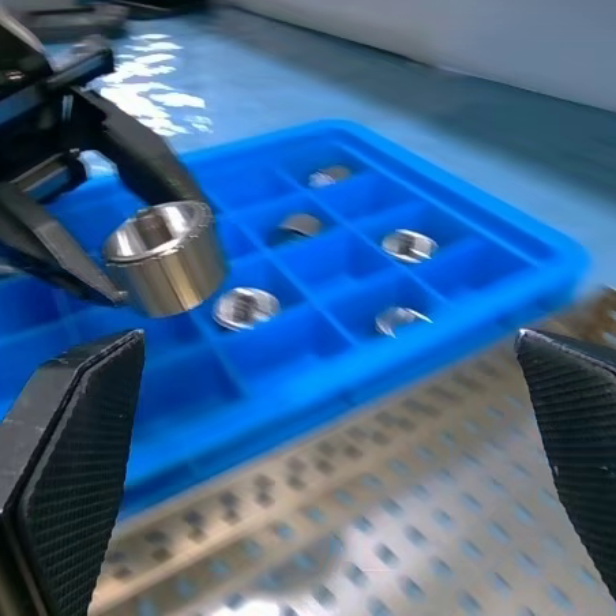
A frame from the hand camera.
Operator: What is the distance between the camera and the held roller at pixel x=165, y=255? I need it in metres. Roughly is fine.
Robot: Around 0.15 metres
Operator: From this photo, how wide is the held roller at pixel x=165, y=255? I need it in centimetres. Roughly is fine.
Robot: Around 3 centimetres
